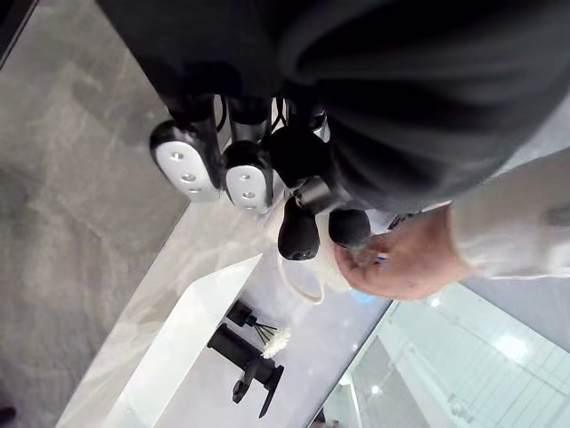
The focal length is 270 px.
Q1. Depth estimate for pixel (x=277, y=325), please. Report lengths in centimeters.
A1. 59.2 cm

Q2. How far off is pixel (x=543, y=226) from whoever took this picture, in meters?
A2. 0.137 m

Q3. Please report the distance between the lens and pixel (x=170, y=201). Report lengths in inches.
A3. 5.7 in

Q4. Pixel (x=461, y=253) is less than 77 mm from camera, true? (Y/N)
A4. N

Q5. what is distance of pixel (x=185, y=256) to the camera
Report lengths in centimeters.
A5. 17.7 cm

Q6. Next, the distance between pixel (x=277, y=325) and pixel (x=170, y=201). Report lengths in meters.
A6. 0.507 m

